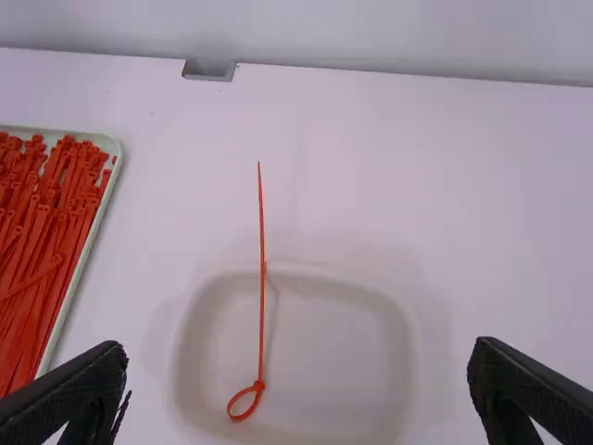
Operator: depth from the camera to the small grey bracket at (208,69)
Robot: About 45.0 cm.
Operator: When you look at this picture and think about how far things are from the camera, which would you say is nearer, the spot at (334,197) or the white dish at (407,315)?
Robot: The white dish at (407,315).
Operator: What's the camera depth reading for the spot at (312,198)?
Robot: About 37.1 cm.
